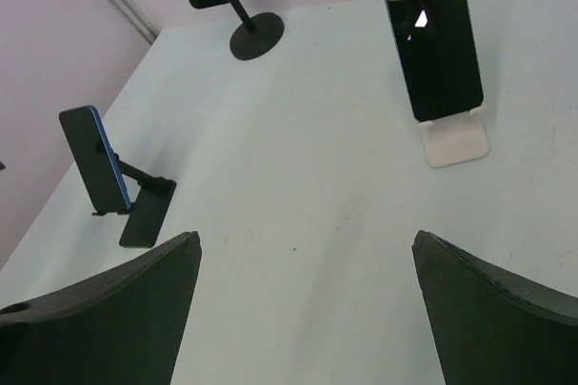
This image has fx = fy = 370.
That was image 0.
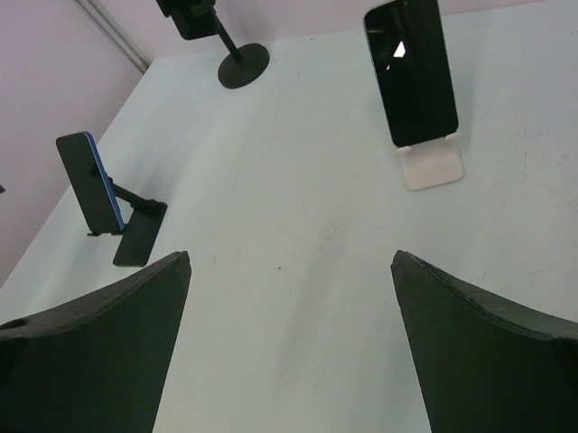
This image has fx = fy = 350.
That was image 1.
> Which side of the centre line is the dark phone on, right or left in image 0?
Right
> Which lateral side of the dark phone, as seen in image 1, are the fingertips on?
Left
